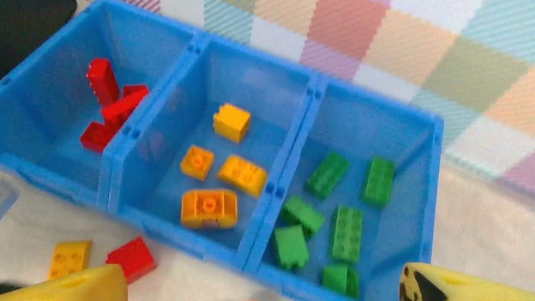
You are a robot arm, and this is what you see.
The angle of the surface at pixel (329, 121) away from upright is 4 deg.
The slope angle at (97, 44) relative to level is 88 deg.
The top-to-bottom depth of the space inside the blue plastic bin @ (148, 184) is 11 cm.
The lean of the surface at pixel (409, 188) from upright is 1 deg.
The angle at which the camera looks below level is 57 deg.
